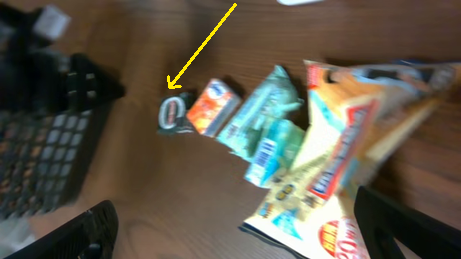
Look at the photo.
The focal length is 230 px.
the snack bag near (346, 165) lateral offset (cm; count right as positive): 8.4
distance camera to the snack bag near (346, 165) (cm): 16.6
